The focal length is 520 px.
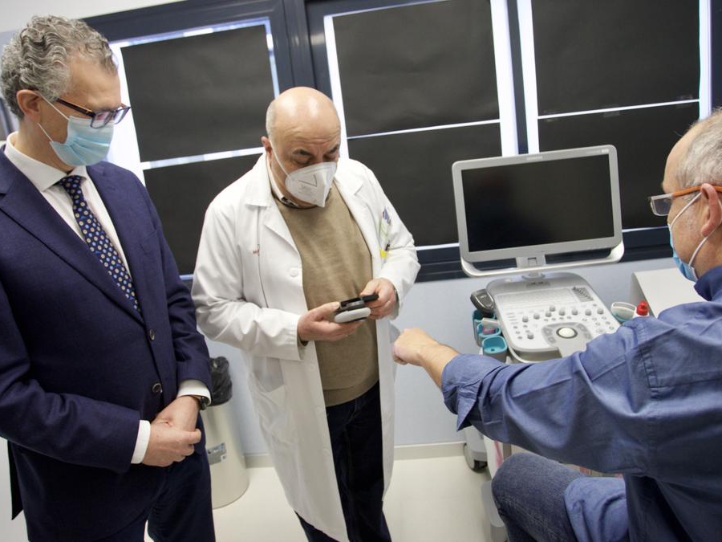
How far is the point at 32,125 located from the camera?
1.04 m

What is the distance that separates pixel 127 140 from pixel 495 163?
167 cm

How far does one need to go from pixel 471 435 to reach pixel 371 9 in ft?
5.99

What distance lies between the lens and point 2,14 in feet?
7.59

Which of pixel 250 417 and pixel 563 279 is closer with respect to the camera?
pixel 563 279

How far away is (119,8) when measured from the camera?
88.1 inches

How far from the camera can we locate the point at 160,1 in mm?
2194

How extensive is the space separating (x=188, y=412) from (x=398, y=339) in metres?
0.51

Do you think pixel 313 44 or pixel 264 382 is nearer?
pixel 264 382

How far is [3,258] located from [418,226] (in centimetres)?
161

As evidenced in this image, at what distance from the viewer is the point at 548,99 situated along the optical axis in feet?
6.96

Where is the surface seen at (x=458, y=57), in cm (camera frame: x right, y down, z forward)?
(40, -86, 210)

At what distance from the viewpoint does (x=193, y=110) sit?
228cm

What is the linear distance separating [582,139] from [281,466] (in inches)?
67.7

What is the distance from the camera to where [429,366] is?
1028mm

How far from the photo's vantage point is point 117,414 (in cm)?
105

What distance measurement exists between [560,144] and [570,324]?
0.97 meters

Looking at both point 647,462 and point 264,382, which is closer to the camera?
point 647,462

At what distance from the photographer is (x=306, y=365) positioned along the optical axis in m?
1.40

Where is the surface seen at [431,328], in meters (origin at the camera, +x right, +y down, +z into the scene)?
(0.32, 0.26, 2.33)

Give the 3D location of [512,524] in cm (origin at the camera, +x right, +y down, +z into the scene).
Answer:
(36, 61, 124)

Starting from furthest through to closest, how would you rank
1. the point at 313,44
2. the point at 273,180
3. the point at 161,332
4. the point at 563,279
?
the point at 313,44
the point at 563,279
the point at 273,180
the point at 161,332

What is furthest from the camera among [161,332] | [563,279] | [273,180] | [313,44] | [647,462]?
[313,44]
